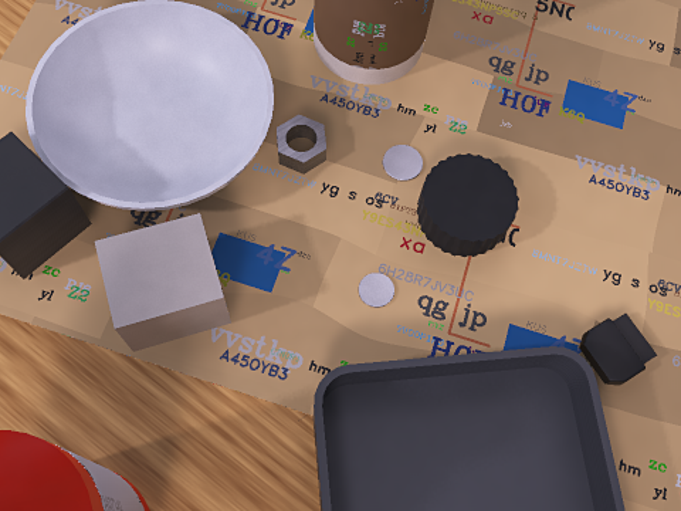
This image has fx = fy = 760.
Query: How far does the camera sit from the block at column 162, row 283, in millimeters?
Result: 347 millimeters.
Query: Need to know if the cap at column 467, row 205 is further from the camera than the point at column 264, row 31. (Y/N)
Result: N.
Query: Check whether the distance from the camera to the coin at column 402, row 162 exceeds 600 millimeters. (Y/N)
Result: N.
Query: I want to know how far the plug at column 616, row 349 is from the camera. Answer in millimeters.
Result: 377 millimeters.
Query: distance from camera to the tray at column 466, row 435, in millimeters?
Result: 365 millimeters.
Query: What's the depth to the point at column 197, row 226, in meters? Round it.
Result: 0.36 meters.
